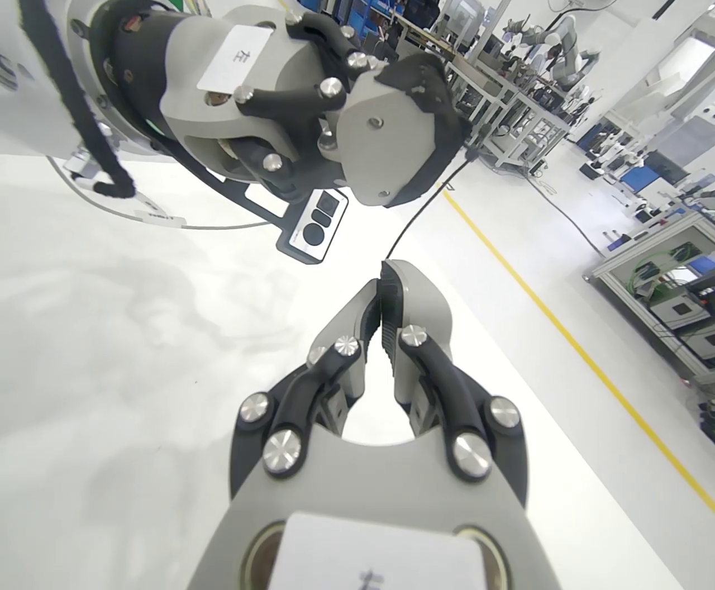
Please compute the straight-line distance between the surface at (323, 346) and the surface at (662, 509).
approximately 221.4cm
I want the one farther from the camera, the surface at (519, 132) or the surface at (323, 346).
the surface at (519, 132)
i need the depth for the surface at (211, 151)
approximately 11.5cm
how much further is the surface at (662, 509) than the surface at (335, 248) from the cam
approximately 85.4cm
